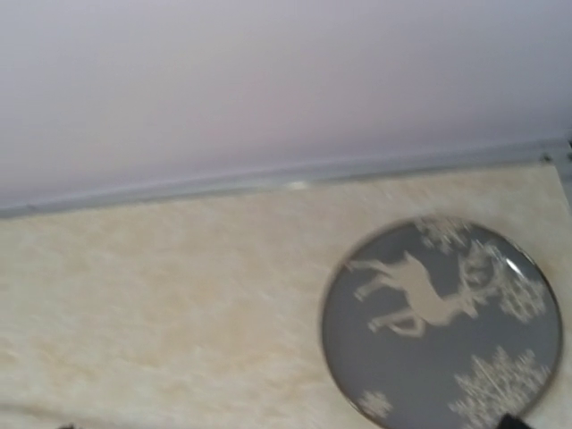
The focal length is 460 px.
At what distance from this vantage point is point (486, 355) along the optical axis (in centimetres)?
36.8

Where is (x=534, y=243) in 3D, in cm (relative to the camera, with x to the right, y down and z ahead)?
(25.5, 2.9, 42.4)

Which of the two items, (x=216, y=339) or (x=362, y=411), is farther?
(x=216, y=339)

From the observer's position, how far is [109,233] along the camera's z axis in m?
0.56

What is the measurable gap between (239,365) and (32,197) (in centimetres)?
45.0

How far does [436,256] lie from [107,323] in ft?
1.17

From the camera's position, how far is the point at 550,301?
1.223 ft

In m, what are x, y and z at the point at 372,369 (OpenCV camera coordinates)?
(0.080, 0.136, 0.384)

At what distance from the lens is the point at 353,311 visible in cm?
41.7

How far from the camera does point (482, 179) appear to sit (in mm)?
485

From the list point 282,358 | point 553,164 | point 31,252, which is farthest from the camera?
point 31,252

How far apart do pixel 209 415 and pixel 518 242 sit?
0.35 metres

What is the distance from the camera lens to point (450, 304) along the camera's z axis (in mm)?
404

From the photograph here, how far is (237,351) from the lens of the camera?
1.414 ft

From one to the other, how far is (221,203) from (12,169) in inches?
12.81

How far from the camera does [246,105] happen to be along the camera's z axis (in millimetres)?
499

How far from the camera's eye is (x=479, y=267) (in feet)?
1.35

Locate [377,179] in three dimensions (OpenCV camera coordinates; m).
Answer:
(0.111, -0.041, 0.519)

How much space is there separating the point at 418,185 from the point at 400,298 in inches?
5.68

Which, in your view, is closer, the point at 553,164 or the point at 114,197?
the point at 553,164

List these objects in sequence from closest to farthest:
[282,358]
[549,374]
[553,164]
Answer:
[549,374]
[282,358]
[553,164]

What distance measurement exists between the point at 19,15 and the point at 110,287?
12.41 inches

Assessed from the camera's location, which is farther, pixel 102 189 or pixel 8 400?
pixel 102 189
